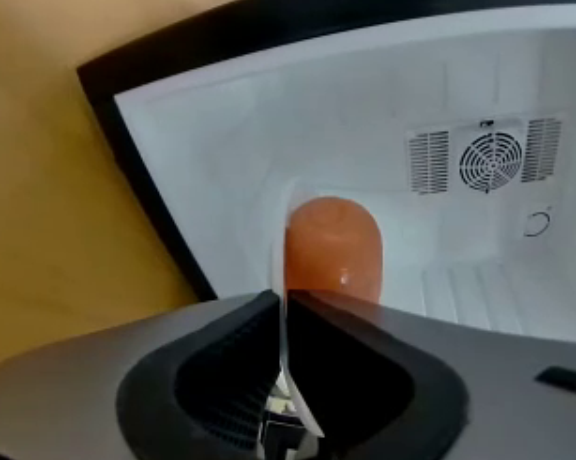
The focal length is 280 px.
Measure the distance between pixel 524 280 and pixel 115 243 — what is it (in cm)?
48.6

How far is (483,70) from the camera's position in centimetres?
22.9

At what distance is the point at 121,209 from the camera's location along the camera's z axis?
177mm

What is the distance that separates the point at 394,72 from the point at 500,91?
0.402ft

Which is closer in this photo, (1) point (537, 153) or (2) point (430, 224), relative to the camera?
(1) point (537, 153)

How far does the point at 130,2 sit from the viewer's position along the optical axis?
15.5cm

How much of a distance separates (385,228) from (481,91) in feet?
0.73

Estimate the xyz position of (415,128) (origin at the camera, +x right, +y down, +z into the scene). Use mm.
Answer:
(148, -110, 293)

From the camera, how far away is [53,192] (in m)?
0.13

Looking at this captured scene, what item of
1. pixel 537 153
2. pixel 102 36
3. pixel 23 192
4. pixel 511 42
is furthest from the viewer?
pixel 537 153

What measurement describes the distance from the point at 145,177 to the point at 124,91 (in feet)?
0.17

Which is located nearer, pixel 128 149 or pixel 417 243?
pixel 128 149

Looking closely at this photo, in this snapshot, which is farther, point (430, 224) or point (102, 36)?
point (430, 224)

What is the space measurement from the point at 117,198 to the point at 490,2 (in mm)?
221

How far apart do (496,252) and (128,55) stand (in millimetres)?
498

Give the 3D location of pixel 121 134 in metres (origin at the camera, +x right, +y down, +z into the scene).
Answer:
(-0.090, -0.047, 0.132)

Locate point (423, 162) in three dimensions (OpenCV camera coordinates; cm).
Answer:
(16.6, -7.6, 32.0)

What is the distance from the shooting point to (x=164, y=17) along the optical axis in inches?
7.57

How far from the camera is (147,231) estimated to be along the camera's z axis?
0.20 meters

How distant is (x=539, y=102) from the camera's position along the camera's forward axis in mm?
235

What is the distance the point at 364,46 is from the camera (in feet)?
0.27

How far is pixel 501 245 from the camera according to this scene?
0.38m

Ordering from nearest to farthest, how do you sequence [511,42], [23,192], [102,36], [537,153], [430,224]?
[23,192] < [102,36] < [511,42] < [537,153] < [430,224]
